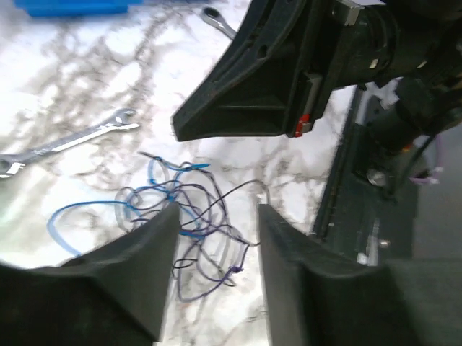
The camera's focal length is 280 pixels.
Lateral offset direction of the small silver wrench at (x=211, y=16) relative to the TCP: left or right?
Left.
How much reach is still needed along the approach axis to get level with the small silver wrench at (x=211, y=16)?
41.5cm.
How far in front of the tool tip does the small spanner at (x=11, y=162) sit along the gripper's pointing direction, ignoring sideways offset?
9.4cm.
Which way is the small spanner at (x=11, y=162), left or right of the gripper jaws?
Left.
